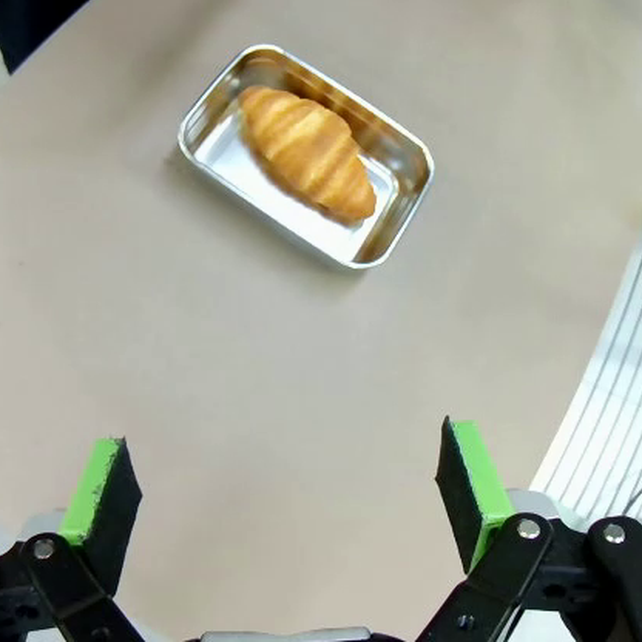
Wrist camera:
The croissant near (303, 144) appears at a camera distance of 43.5 centimeters.
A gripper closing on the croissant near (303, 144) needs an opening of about 7.3 centimeters.
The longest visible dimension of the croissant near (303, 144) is 13.0 centimeters.
